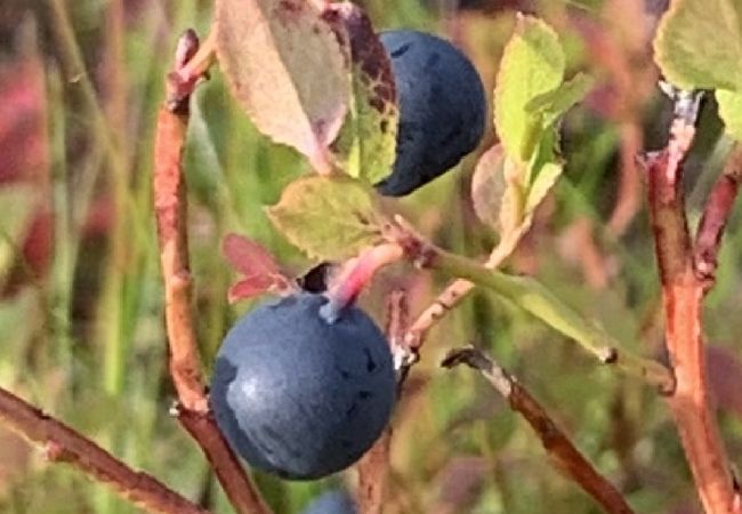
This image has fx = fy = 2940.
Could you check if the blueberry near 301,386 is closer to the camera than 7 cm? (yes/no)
no
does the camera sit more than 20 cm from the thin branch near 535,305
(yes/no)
no
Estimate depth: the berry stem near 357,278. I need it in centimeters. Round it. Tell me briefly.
Depth: 13 cm.
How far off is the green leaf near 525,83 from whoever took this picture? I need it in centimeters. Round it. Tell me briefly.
The camera is 13 cm from the green leaf near 525,83.
